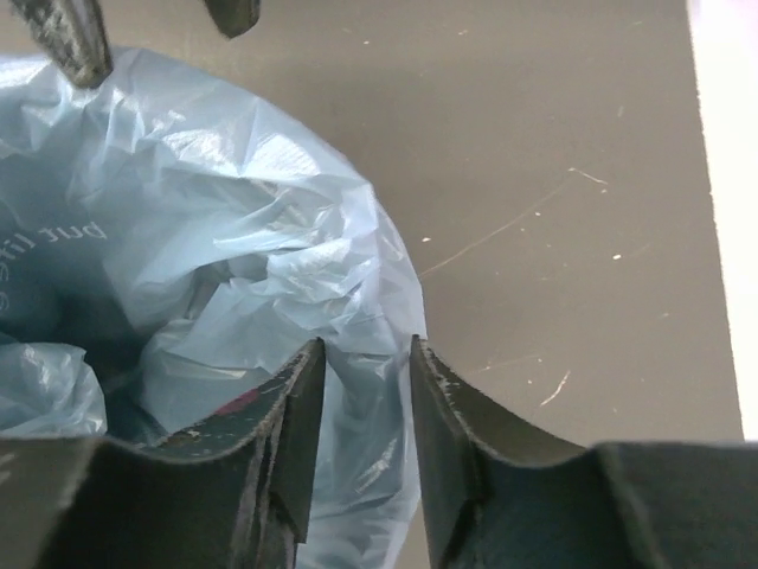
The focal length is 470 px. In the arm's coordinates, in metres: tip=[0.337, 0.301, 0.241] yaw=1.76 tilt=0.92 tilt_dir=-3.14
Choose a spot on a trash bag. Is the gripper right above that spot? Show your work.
Trash bag: at (180, 251)
Spot straight below the gripper: (367, 351)
Gap right in the image ≈ -0.065 m
Gap up in the image ≈ 0.036 m
Image right, in the arm's axes = (cos(yaw), sin(yaw)) = (cos(1.76), sin(1.76)) = (-0.188, 0.982)
Image up, in the arm's axes = (-sin(yaw), cos(yaw)) = (-0.982, -0.188)
Move = gap right × image right + gap up × image up = -0.065 × (-0.188, 0.982) + 0.036 × (-0.982, -0.188) = (-0.023, -0.071) m
New position = tip + move = (0.337, 0.301) + (-0.023, -0.071) = (0.314, 0.230) m
Distance to move = √((-0.023)² + (-0.071)²) = 0.075 m
Lined up (within 0.02 m)? 0.075 ≥ 0.02, so no
